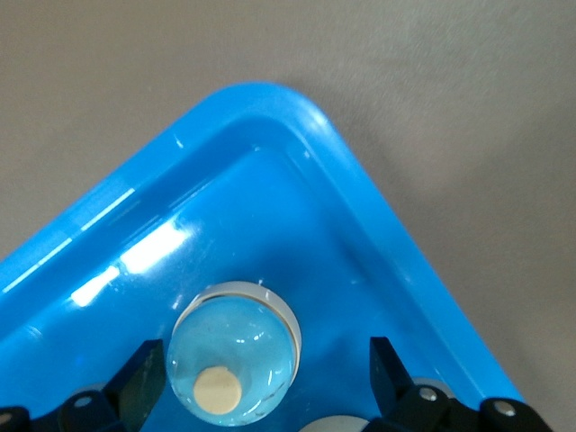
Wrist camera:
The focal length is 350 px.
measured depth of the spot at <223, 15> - 16.2 centimeters
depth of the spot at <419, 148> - 16.4 centimeters
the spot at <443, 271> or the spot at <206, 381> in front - The spot at <206, 381>
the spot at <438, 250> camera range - 16.9 centimeters
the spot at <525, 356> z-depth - 17.3 centimeters
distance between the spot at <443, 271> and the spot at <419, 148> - 6.1 centimeters
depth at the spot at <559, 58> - 15.5 centimeters
